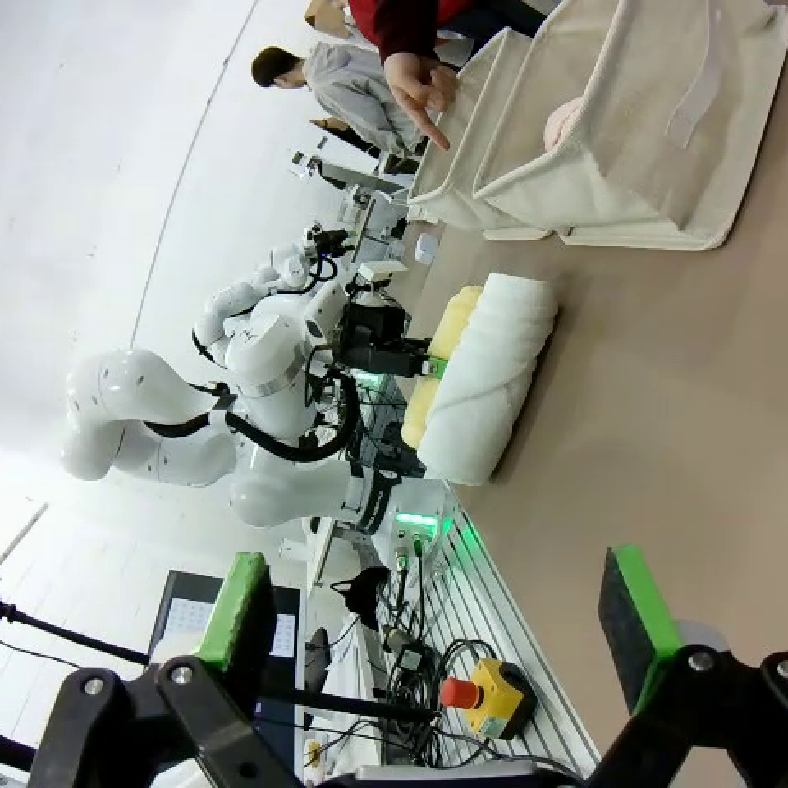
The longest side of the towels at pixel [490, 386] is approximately 0.214 m.
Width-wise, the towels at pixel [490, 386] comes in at 0.083 m.
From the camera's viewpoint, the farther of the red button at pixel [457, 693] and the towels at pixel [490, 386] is the red button.
